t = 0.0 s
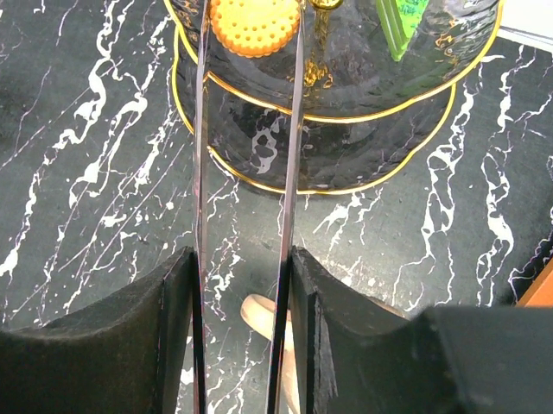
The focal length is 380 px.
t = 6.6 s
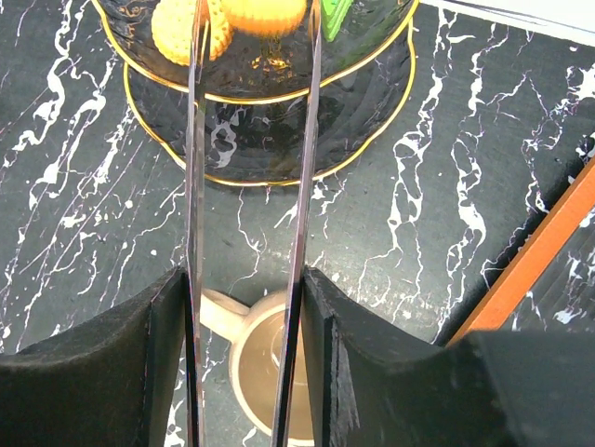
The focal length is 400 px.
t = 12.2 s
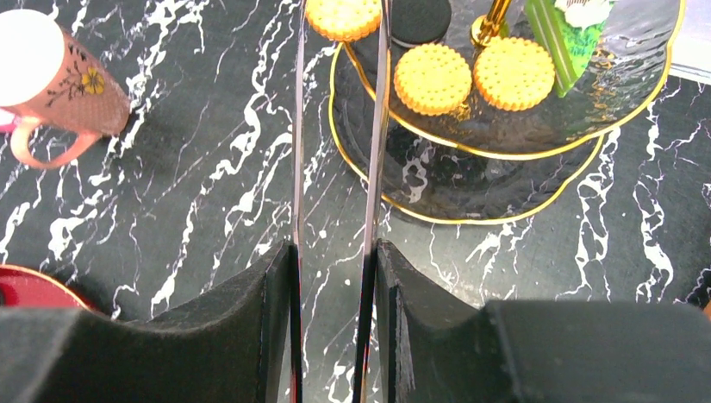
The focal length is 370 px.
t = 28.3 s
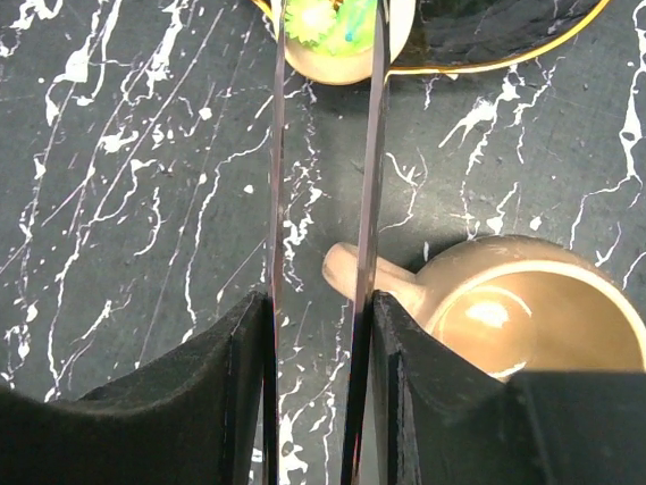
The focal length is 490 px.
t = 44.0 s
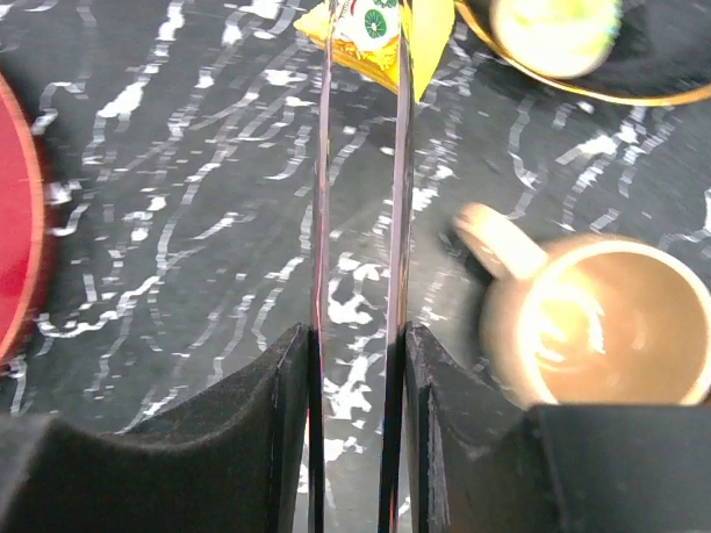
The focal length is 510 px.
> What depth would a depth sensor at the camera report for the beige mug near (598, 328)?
28 cm
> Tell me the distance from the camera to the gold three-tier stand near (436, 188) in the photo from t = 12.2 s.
34 cm
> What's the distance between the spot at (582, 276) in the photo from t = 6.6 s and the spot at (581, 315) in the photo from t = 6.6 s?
3 cm
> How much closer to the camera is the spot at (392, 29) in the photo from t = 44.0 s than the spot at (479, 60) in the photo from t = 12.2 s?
5 cm
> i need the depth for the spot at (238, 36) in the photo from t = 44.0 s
32 cm
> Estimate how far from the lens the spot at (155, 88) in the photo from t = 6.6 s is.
36 cm
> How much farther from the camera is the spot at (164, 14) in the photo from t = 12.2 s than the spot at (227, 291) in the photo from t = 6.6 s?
8 cm
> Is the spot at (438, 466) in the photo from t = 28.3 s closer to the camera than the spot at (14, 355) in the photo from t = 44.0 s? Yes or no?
Yes
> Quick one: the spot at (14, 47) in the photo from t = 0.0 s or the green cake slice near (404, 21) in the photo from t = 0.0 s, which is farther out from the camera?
The spot at (14, 47) in the photo from t = 0.0 s
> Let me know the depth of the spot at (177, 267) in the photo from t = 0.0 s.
12 cm
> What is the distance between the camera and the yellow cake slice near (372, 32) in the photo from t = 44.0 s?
19 cm
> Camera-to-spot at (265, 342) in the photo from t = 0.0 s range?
32 cm
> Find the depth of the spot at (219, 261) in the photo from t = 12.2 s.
34 cm
